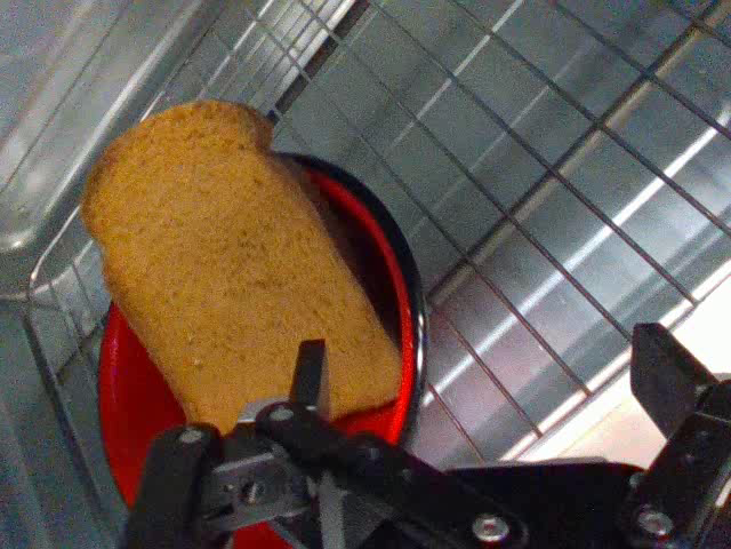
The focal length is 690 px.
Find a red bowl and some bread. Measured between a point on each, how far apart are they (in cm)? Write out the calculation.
Red bowl: pixel (138, 405), depth ≈ 32.5 cm
Bread: pixel (226, 271), depth ≈ 28.6 cm
Difference across the image ≈ 7.9 cm
Depth difference = 32.5 − 28.6 = 3.9 cm
Distance = √(difference across the image² + depth difference²) = √(7.9² + 3.9²) = 8.8 cm
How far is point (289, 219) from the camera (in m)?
0.284
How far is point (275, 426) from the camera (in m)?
0.134
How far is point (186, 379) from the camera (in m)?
0.288
